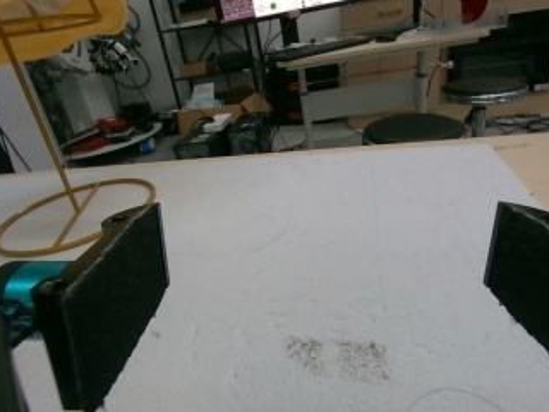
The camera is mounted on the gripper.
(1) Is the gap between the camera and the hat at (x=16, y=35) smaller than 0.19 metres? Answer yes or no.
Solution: No.
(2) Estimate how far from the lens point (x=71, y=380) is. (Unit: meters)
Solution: 0.062 metres.
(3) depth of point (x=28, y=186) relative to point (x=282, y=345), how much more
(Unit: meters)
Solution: 0.319 metres.
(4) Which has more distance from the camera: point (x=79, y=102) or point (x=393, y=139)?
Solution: Point (x=79, y=102).
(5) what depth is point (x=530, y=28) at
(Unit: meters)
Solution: 2.174 metres.
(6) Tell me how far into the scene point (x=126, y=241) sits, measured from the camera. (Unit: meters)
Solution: 0.081 metres.
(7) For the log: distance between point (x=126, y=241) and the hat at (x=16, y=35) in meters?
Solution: 0.351 metres.
